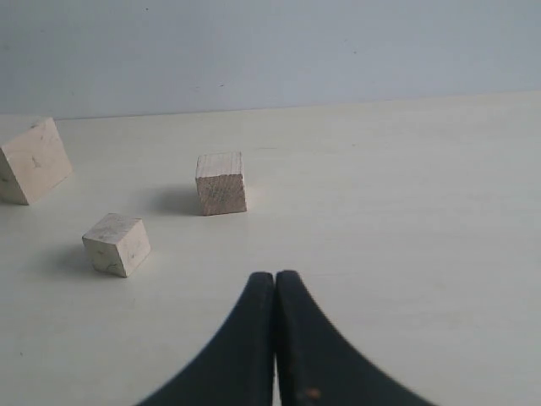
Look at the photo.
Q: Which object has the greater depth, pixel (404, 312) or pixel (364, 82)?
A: pixel (364, 82)
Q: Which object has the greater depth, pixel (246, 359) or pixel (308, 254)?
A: pixel (308, 254)
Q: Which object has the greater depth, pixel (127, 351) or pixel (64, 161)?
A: pixel (64, 161)
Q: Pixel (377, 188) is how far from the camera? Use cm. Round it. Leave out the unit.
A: 47
